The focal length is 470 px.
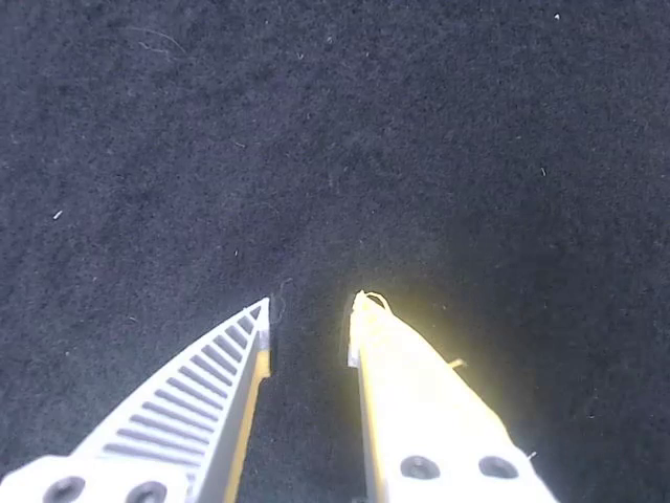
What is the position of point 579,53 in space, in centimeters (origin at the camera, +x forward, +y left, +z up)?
(17.6, -9.4, 7.0)

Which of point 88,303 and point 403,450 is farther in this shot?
point 88,303

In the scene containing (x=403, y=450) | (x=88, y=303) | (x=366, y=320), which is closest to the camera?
(x=403, y=450)

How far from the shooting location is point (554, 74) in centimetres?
17.4

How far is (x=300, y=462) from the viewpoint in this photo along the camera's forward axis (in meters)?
0.153

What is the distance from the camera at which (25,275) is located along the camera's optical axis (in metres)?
0.148

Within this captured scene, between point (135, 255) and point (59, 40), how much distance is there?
74 mm

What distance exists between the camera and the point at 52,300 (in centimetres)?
14.8

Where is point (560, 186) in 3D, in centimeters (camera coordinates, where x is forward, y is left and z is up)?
(17.2, -8.5, 2.1)

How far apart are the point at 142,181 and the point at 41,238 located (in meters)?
0.035

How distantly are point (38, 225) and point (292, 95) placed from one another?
91 mm

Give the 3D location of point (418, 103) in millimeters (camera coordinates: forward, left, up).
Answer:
(167, -33, 49)

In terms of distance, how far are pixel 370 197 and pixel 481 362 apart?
68 millimetres

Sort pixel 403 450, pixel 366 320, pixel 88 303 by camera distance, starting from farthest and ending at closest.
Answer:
pixel 88 303
pixel 366 320
pixel 403 450

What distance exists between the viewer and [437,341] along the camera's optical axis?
0.532 ft

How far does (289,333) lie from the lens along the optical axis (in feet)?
0.510

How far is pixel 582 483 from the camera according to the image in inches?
6.51

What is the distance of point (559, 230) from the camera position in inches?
6.72

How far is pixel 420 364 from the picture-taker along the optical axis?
0.104 metres

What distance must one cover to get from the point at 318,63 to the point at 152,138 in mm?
61

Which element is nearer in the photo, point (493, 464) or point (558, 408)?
point (493, 464)

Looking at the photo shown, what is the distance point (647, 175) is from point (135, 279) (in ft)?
0.606
